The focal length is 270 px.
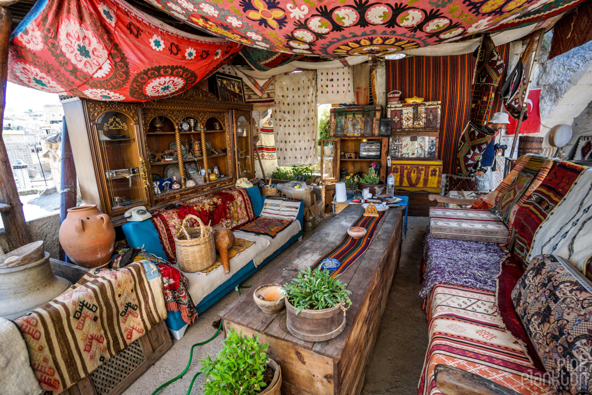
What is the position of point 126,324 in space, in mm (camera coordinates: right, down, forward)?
(-1247, 932, 1953)

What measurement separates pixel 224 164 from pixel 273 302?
10.6 ft

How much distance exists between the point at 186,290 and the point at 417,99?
4891mm

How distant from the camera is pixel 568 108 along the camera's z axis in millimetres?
5238

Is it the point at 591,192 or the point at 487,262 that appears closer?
the point at 591,192

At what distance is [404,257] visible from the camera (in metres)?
3.65

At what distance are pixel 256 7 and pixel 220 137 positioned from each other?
284 cm

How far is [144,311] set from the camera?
2.07m

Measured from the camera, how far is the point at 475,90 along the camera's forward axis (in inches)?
164

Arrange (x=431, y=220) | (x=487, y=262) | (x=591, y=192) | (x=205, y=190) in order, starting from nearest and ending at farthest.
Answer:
(x=591, y=192)
(x=487, y=262)
(x=431, y=220)
(x=205, y=190)

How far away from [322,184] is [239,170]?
1.90m

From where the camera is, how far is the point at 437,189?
4.99 meters

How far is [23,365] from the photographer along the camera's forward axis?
1.42 metres

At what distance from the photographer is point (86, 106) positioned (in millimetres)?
2414

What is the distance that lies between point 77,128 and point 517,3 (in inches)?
138

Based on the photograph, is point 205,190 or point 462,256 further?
point 205,190

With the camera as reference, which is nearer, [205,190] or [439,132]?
[205,190]

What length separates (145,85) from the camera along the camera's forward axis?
241cm

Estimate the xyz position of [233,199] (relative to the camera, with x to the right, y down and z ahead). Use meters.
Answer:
(-0.90, 0.03, 3.84)

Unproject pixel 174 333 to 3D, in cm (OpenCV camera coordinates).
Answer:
(-107, 119, 234)

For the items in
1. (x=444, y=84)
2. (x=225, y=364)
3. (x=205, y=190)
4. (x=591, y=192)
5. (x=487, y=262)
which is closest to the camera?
(x=225, y=364)

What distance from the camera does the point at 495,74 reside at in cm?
355

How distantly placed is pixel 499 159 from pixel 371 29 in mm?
5572
